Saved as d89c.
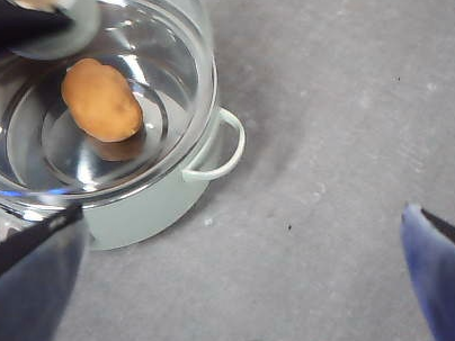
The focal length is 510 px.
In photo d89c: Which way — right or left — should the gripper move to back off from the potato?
Right
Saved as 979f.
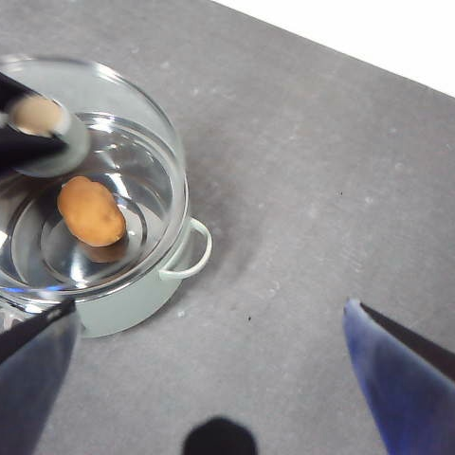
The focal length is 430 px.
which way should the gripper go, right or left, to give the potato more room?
Right
